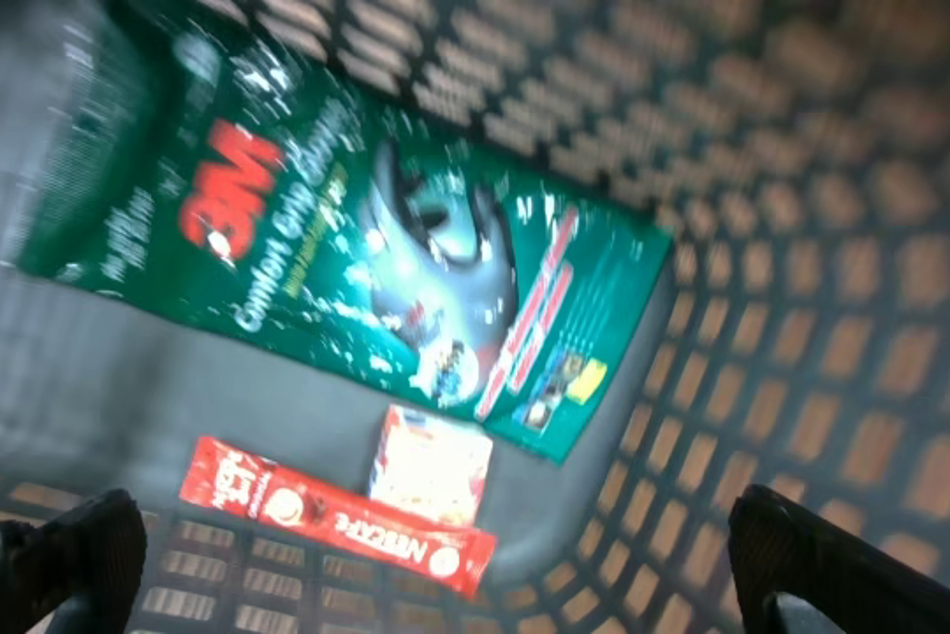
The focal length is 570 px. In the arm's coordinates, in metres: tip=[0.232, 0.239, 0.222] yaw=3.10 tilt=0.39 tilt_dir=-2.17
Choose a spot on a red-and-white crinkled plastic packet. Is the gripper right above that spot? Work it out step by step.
Red-and-white crinkled plastic packet: pixel (236, 483)
Spot straight below the gripper: (354, 336)
Offset right in the image ~ -0.059 m
Offset up in the image ~ -0.074 m
Image right, in the arm's axes = (cos(yaw), sin(yaw)) = (cos(3.10), sin(3.10)) = (-0.999, 0.042)
Image up, in the arm's axes = (-sin(yaw), cos(yaw)) = (-0.042, -0.999)
Move = offset right * image right + offset up * image up = -0.059 * (-0.999, 0.042) + (-0.074) * (-0.042, -0.999) = (0.062, 0.071) m
New position = tip + move = (0.232, 0.239) + (0.062, 0.071) = (0.294, 0.310) m
Distance to move = sqrt(0.062**2 + 0.071**2) = 0.094 m
Lined up (within 0.02 m)? 0.094 >= 0.02, so no
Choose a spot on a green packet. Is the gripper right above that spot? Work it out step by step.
Green packet: pixel (264, 205)
Spot straight below the gripper: (354, 336)
Offset right in the image ~ -0.042 m
Offset up in the image ~ 0.063 m
Image right, in the arm's axes = (cos(yaw), sin(yaw)) = (cos(3.10), sin(3.10)) = (-0.999, 0.042)
Image up, in the arm's axes = (-sin(yaw), cos(yaw)) = (-0.042, -0.999)
Move = offset right * image right + offset up * image up = -0.042 * (-0.999, 0.042) + 0.063 * (-0.042, -0.999) = (0.039, -0.065) m
New position = tip + move = (0.232, 0.239) + (0.039, -0.065) = (0.271, 0.174) m
Distance to move = sqrt(0.039**2 + (-0.065)**2) = 0.076 m
Lined up (within 0.02 m)? 0.076 >= 0.02, so no
